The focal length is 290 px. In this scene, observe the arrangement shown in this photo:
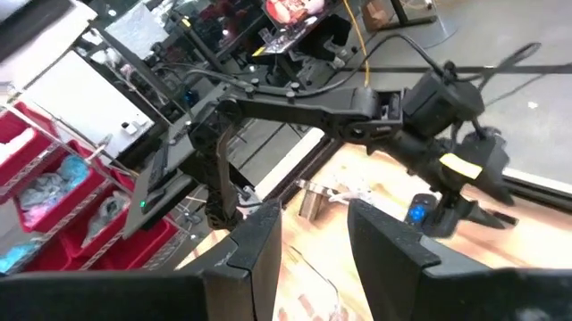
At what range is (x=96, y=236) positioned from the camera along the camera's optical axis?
204.7 centimetres

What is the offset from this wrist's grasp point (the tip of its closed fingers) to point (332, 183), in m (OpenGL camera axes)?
(0.089, -0.037, -0.596)

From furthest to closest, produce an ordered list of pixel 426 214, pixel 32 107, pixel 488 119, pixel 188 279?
pixel 32 107
pixel 488 119
pixel 426 214
pixel 188 279

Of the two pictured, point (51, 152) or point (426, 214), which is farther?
point (51, 152)

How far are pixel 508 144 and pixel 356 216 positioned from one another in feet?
5.815

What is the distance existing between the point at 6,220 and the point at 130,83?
1.581 metres

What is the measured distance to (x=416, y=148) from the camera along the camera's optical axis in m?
0.377

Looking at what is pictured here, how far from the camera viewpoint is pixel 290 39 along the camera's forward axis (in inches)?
91.39

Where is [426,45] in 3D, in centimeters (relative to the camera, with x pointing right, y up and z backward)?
(122.9, 105.0, -263.1)

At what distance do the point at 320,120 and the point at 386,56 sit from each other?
291.0cm

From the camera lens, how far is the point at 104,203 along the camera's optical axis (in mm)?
2129

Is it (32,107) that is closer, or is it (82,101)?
(32,107)

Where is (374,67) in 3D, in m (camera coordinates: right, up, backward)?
(0.838, 0.956, -2.959)

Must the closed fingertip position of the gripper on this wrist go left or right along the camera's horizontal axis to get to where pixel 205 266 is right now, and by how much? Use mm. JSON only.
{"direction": "left", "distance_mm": 28}

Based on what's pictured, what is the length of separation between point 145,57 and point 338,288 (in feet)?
3.720

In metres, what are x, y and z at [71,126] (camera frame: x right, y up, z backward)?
(-1.839, 0.287, -2.385)

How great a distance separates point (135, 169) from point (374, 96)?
116.79 inches

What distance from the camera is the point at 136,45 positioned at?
8.649 ft

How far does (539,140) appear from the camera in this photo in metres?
1.399

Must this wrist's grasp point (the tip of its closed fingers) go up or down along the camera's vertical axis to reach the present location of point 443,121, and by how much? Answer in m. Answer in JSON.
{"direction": "up", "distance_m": 0.065}

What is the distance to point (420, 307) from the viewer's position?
0.059 meters

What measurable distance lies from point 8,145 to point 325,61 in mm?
2999

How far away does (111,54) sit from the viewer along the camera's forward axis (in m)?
2.993

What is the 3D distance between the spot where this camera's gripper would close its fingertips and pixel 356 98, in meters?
0.309

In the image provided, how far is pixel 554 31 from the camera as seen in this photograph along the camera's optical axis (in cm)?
183.2

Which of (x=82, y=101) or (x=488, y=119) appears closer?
(x=488, y=119)

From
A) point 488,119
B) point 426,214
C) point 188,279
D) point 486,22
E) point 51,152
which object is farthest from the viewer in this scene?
point 486,22
